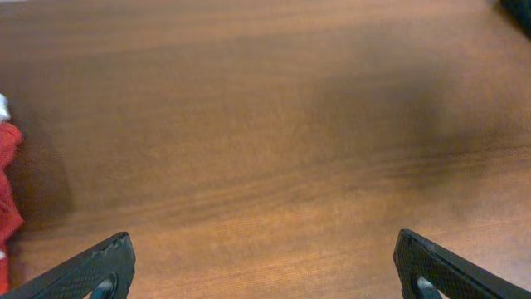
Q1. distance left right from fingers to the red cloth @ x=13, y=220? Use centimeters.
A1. It's 26.4 cm left.

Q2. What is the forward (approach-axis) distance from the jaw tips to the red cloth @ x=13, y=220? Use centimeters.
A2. Something like 14.6 cm.

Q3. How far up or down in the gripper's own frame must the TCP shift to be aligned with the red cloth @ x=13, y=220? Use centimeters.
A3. It's 11.7 cm down in the gripper's frame.

